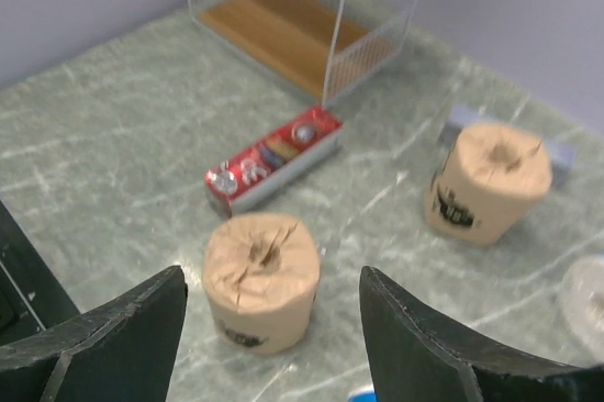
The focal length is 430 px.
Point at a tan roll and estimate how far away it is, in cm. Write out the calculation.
Pixel: (261, 258)
Opposite edges: (250, 351), (269, 214)
Size in pixels = sqrt((269 - 250)^2 + (351 - 214)^2) = 138 px
Actual size: about 13.9 cm
Distance from the camera = focal length * actual size / size in pixels = 430 * 13.9 / 138 = 43.3 cm
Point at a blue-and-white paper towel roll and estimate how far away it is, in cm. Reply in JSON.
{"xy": [593, 297], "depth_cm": 44.0}
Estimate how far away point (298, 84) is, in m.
0.657
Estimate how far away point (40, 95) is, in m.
0.642
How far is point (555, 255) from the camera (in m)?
0.532
